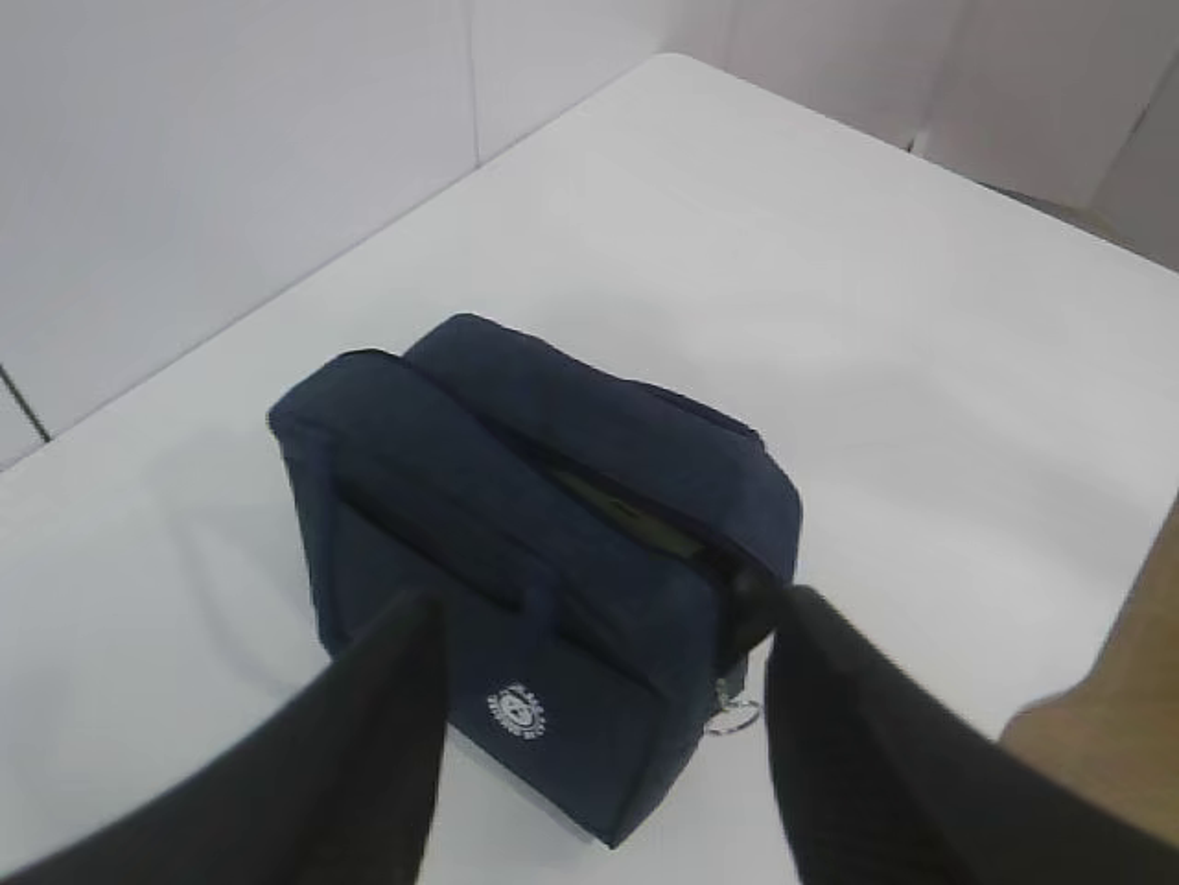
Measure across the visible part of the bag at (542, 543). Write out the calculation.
Actual size: about 25.4 cm
Endpoints: (306, 380), (744, 683)
Size in pixels = sqrt((744 - 306)^2 + (683 - 380)^2) = 533 px
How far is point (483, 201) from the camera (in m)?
0.790
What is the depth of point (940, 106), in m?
1.773
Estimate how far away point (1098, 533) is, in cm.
58.3
